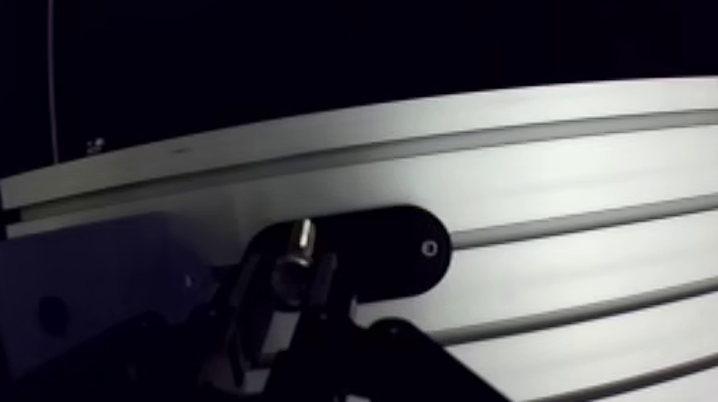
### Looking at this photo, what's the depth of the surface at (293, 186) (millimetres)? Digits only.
269

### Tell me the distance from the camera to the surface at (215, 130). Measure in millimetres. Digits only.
270

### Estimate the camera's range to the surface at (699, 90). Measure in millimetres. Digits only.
259

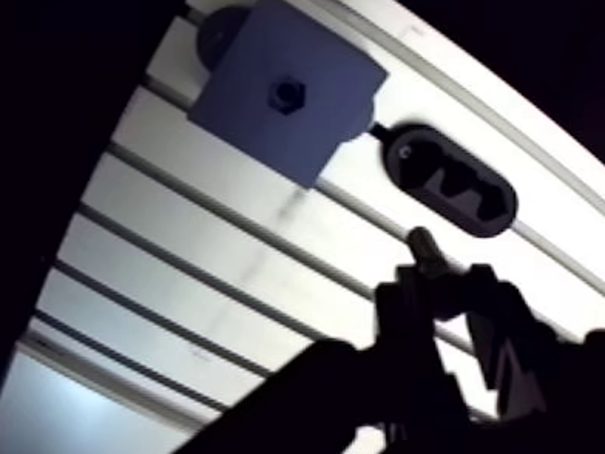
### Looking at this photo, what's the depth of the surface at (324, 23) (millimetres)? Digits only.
344

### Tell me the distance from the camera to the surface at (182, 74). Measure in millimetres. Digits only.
353

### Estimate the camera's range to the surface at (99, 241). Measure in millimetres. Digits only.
397

